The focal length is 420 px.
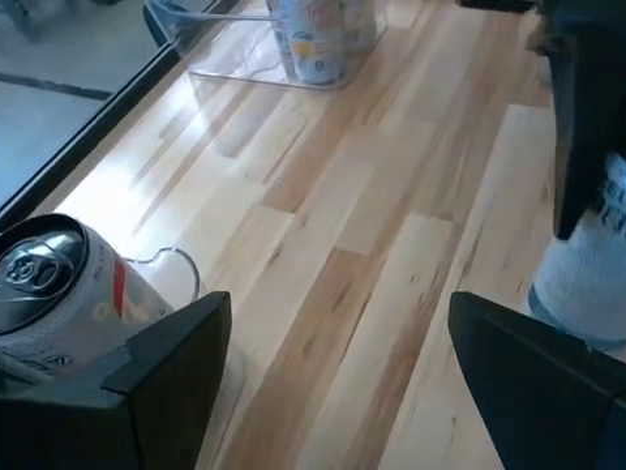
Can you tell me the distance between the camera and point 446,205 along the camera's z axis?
331 mm

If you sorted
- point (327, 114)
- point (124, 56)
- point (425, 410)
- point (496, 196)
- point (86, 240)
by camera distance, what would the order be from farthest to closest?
1. point (124, 56)
2. point (327, 114)
3. point (496, 196)
4. point (425, 410)
5. point (86, 240)

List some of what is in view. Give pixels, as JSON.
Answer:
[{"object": "red band", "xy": [119, 285]}]

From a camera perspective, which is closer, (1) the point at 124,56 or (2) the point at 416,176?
(2) the point at 416,176

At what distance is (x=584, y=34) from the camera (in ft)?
0.404

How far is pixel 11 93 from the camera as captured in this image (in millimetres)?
2509

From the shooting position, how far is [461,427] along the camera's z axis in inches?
9.40

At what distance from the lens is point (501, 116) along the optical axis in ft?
1.230

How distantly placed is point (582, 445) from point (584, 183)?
4.35 inches

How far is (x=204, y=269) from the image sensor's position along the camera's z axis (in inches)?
13.46

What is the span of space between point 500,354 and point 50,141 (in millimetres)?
2513

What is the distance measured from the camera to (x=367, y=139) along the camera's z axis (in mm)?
393

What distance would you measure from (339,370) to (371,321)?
0.039m

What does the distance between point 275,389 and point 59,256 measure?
0.163 meters

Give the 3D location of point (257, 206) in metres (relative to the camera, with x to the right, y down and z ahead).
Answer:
(-0.049, -0.025, 0.371)

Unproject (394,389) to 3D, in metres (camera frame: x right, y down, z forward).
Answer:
(0.050, 0.095, 0.258)

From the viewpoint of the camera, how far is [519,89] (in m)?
0.391

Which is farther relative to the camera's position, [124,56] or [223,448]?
[124,56]
